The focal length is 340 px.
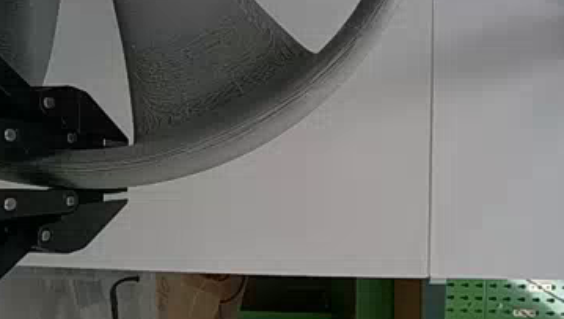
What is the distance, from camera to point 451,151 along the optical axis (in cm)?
40.7

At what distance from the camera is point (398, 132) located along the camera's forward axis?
16.13 inches

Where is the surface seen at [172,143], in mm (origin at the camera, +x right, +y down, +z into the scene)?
(-39, -5, 117)

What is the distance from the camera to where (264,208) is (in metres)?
0.42

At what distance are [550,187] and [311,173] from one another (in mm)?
274

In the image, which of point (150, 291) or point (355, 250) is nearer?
point (355, 250)

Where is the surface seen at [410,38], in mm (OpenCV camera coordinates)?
(149, -140, 405)

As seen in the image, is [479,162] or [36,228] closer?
[36,228]

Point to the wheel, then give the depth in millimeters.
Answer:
(228, 139), 119 millimeters

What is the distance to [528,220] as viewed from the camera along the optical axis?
0.41 meters

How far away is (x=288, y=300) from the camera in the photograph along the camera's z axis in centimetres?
120.5

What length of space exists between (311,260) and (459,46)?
0.30m

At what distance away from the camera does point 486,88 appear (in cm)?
40.2

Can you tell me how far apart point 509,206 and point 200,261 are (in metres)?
0.38

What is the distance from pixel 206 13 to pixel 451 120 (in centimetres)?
34.6

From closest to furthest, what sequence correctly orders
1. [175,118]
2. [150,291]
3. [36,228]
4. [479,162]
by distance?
[36,228] < [175,118] < [479,162] < [150,291]

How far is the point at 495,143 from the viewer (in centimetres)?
40.4

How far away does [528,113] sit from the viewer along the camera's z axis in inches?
15.77
